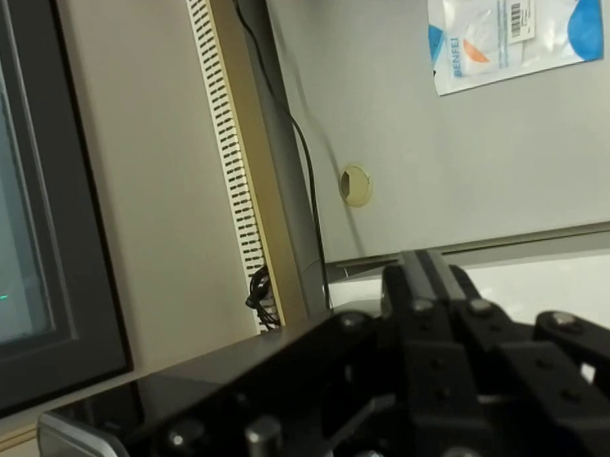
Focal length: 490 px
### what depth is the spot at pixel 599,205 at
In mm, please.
The spot at pixel 599,205 sits about 522 mm away.

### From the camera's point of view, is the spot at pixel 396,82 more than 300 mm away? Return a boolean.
True

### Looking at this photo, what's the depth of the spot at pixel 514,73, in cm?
Approximately 57.6 cm.

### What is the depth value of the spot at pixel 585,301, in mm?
That's 411 mm.

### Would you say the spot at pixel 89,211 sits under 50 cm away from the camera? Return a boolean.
False

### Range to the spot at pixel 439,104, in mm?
Its depth is about 659 mm.

